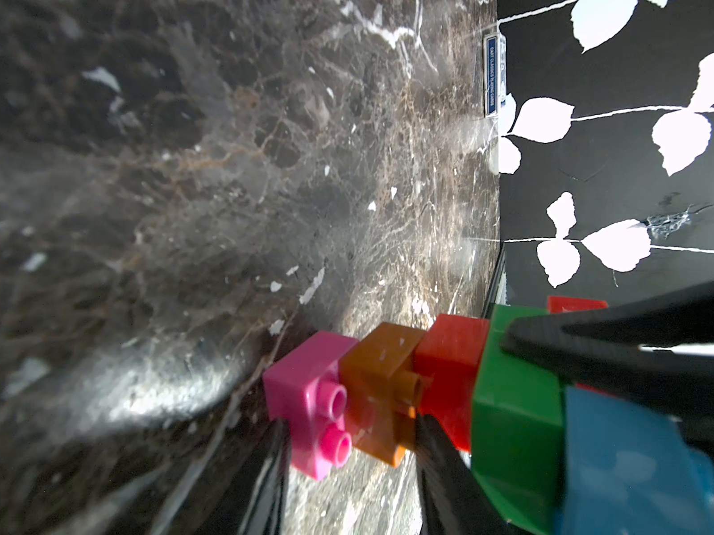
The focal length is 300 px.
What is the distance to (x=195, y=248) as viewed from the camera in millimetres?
76

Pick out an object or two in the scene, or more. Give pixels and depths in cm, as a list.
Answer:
- green bar (516, 417): 7.0 cm
- pink brick (312, 408): 9.2 cm
- orange brick (379, 393): 9.5 cm

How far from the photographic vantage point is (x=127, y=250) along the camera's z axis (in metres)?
0.06

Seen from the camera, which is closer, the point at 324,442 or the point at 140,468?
the point at 140,468

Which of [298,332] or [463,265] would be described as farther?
[463,265]

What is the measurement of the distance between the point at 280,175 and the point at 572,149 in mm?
663

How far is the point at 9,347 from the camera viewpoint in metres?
0.05

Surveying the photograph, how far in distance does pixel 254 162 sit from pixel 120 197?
0.125ft

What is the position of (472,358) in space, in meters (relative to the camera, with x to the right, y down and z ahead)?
(0.036, 0.027, 0.097)

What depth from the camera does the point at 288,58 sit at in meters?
0.10

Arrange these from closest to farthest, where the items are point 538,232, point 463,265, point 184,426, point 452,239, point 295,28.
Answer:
point 184,426 < point 295,28 < point 452,239 < point 463,265 < point 538,232

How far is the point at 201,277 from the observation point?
0.08 meters

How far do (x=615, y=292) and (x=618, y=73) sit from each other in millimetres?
391

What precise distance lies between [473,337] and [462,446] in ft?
0.11

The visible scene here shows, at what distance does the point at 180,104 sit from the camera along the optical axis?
0.230 ft

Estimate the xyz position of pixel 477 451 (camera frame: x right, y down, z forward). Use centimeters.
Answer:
(2.9, 4.1, 7.5)

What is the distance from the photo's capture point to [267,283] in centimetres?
9.8

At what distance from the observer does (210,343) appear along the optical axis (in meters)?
0.08
